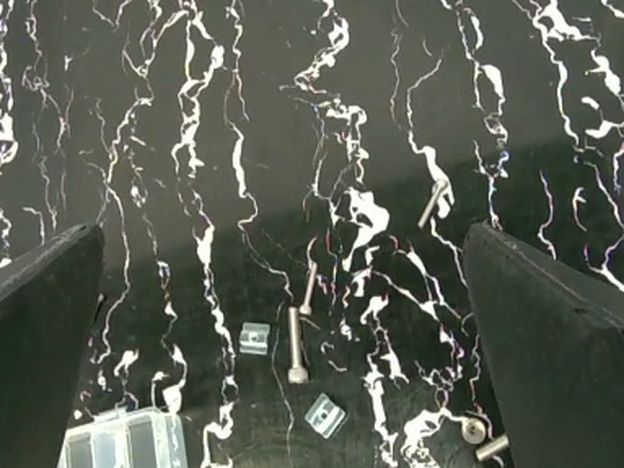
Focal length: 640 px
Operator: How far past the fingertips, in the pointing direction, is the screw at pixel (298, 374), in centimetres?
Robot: 7.8
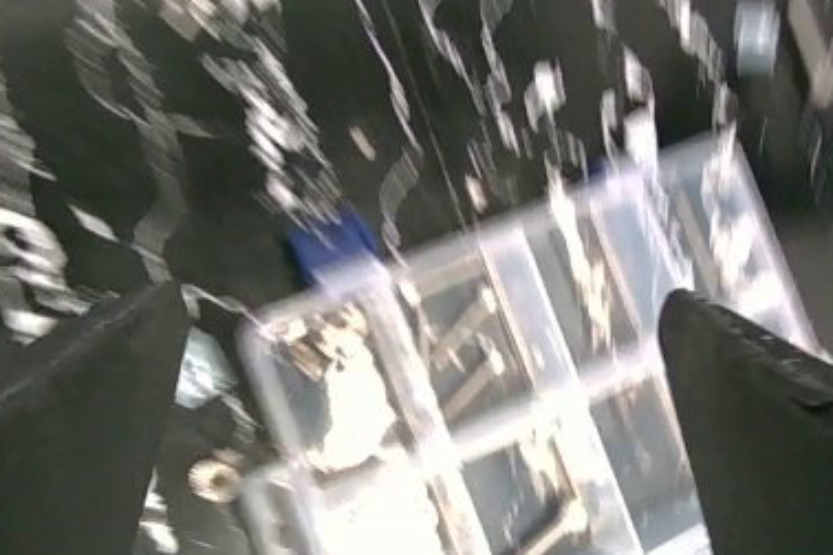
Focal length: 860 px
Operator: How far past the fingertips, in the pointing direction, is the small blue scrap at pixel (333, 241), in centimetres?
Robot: 10.5
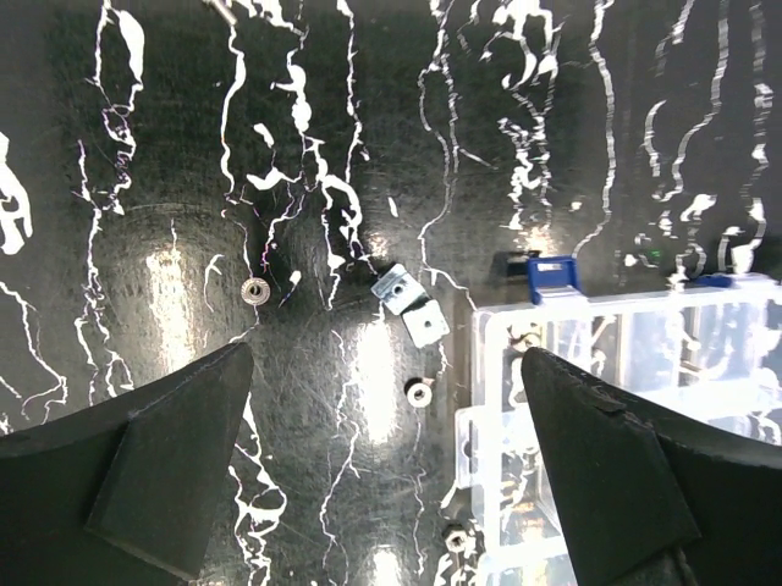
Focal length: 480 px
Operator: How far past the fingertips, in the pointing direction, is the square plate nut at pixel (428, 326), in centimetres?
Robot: 6.6
